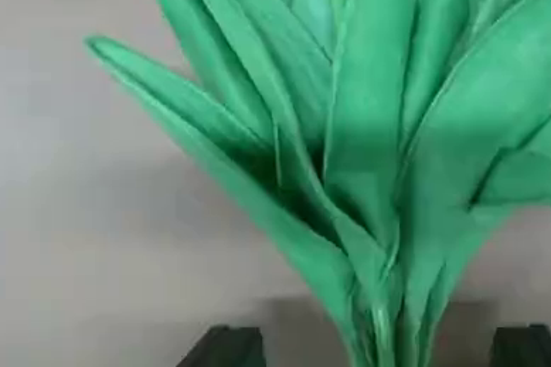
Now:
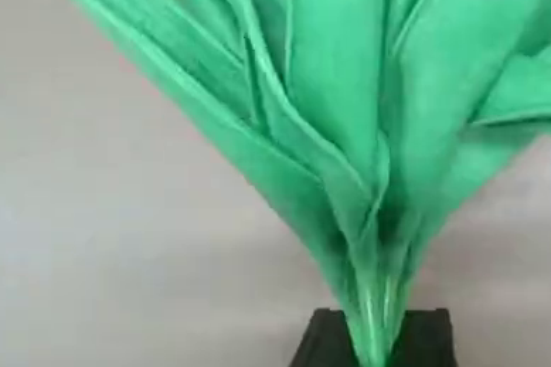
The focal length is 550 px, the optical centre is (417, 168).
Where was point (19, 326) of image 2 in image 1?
out of view
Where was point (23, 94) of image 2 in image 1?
out of view
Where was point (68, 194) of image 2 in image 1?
out of view
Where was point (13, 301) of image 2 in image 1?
out of view
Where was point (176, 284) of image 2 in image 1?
out of view
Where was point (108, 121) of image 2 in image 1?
out of view
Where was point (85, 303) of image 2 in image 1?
out of view
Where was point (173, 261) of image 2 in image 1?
out of view
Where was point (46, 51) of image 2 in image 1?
out of view
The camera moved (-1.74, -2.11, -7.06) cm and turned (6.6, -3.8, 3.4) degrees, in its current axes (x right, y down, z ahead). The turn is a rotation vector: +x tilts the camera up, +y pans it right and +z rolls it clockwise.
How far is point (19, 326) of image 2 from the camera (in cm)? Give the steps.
Same point in image 1: out of view, so can't triangulate
Estimated depth ≈ 27.7 cm
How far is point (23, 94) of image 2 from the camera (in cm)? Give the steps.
Same point in image 1: out of view, so can't triangulate
Estimated depth ≈ 28.2 cm
